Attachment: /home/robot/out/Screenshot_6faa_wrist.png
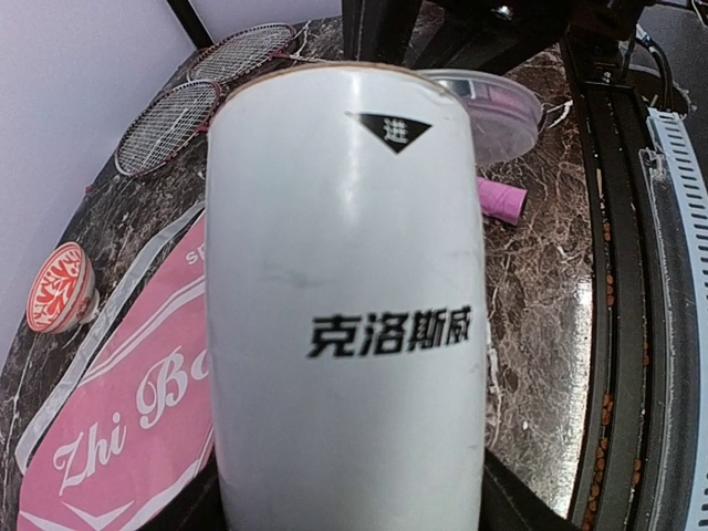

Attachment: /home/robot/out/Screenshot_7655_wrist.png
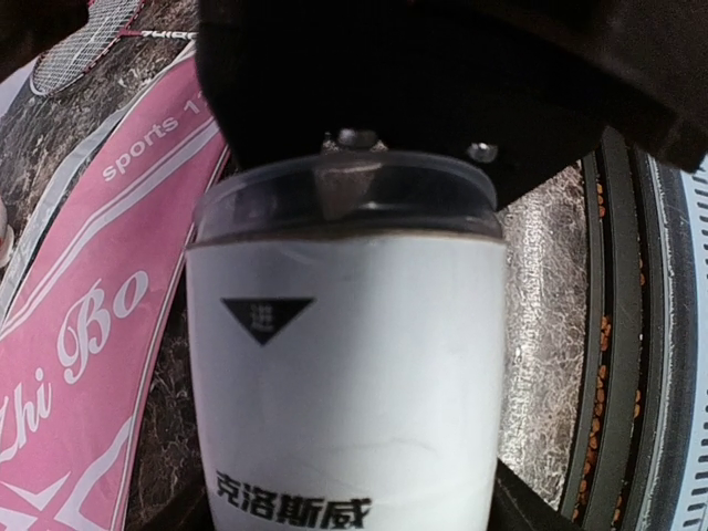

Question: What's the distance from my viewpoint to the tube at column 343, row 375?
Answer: It's roughly 49 mm from the lens.

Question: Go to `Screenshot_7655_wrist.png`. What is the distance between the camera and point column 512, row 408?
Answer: It's roughly 181 mm from the lens.

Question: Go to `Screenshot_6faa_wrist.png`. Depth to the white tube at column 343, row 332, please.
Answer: The camera is 48 mm from the white tube at column 343, row 332.

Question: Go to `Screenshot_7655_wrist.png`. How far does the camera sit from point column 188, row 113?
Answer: Estimated at 271 mm.

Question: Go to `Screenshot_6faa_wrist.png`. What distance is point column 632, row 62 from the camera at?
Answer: Depth: 321 mm.

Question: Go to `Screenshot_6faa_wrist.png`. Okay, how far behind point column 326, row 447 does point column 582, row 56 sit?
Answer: Close to 295 mm.

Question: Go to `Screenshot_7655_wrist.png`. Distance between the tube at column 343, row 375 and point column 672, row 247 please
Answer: Straight line: 255 mm.

